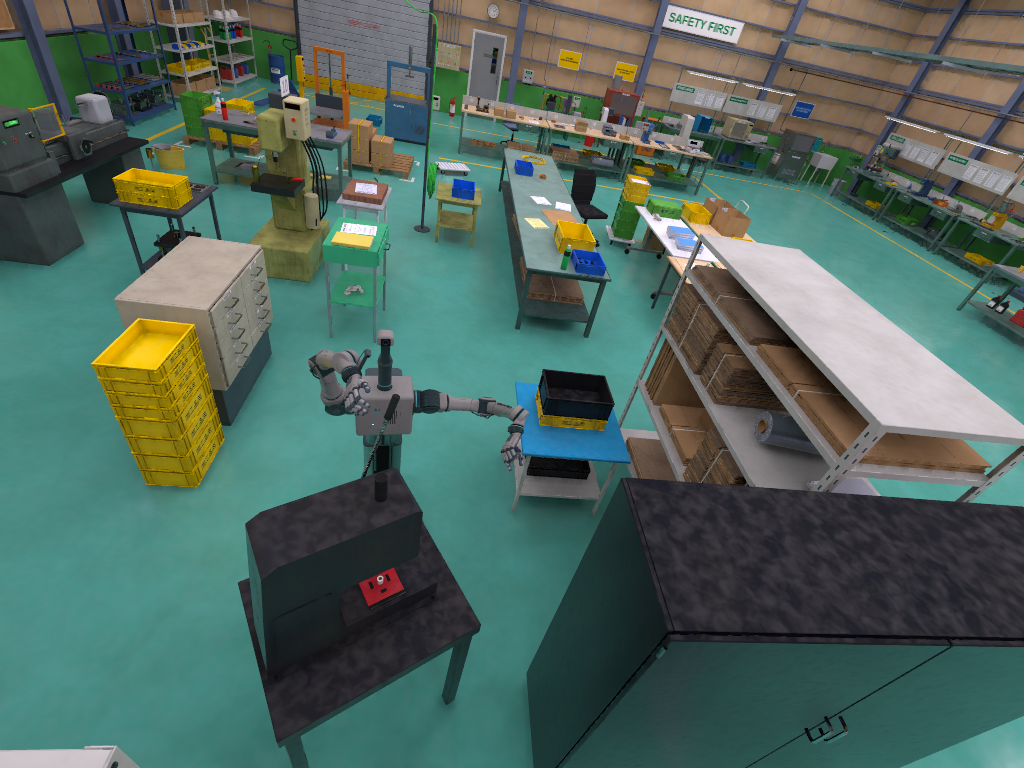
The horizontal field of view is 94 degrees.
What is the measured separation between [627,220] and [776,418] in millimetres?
5742

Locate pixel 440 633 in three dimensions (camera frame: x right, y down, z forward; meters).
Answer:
(-0.274, 0.956, 1.836)

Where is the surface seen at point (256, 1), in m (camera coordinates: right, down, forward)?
(-6.327, -9.471, 11.865)

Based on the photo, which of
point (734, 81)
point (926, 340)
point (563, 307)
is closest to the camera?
point (563, 307)

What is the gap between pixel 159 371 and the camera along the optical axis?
2510 millimetres

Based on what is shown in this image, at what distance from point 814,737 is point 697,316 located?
214.0 cm

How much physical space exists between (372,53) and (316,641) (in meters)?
14.839

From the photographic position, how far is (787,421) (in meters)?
2.478

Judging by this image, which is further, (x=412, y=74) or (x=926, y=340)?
(x=412, y=74)

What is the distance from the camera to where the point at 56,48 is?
7.549 metres

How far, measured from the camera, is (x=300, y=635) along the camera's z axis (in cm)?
156.3

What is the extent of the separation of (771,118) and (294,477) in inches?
646.00

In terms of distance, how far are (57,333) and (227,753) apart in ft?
12.053

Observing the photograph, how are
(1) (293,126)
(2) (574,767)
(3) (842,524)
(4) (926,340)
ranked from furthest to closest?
(4) (926,340), (1) (293,126), (2) (574,767), (3) (842,524)

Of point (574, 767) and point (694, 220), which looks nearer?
point (574, 767)

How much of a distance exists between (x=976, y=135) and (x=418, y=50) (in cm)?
1382.8

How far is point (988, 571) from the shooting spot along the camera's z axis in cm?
150.5

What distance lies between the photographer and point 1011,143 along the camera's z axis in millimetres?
10615

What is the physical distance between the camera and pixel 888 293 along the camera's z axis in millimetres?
8351

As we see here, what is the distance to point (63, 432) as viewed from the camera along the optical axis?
3189 mm

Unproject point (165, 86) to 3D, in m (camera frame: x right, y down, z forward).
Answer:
(-7.516, -6.453, 10.394)

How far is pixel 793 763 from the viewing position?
2.004 metres
